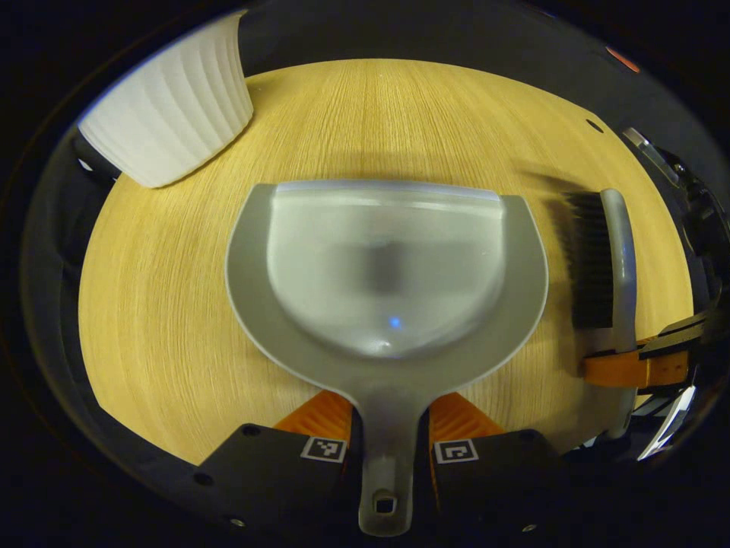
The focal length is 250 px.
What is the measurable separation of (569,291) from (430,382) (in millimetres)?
153

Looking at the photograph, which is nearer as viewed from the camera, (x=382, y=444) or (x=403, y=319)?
(x=382, y=444)

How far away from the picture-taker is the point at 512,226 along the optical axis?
0.485ft

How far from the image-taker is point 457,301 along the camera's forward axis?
0.481ft

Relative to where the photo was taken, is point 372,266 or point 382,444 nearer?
point 382,444

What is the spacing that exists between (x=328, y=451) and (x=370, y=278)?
114 millimetres

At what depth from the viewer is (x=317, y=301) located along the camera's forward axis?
0.150m

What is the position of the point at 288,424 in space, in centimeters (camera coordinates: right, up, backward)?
(-3.5, -7.3, -8.3)

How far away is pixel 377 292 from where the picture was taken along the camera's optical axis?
0.150 metres

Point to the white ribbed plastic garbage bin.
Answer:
(167,114)

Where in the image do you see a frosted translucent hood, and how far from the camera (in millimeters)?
(388, 266), 153 millimeters

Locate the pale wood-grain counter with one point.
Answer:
(167, 327)

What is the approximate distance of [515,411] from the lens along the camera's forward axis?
13.0cm

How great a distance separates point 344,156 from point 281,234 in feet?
0.319

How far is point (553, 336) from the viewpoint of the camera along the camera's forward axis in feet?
0.470

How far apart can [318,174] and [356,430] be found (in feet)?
0.648

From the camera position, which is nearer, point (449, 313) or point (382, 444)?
point (382, 444)

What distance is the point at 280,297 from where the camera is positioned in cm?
15.0

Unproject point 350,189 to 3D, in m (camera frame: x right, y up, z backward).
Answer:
(-0.011, 0.065, -0.155)

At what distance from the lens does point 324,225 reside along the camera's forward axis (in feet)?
0.521
